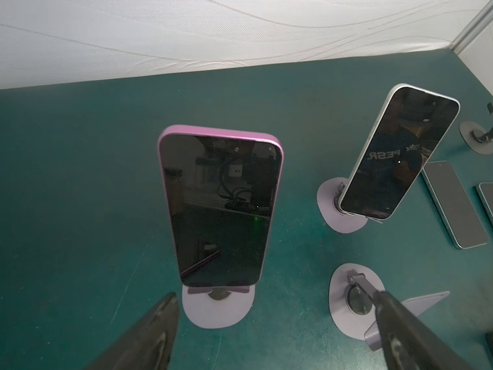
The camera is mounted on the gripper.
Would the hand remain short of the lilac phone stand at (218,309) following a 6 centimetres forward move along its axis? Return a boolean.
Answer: True
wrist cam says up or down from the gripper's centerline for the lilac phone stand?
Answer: Down.
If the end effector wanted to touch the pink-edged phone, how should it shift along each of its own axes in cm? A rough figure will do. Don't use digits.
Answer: Four centimetres left / one centimetre up / six centimetres forward.
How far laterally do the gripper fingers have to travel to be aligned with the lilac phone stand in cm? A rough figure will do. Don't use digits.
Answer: Seven centimetres left.
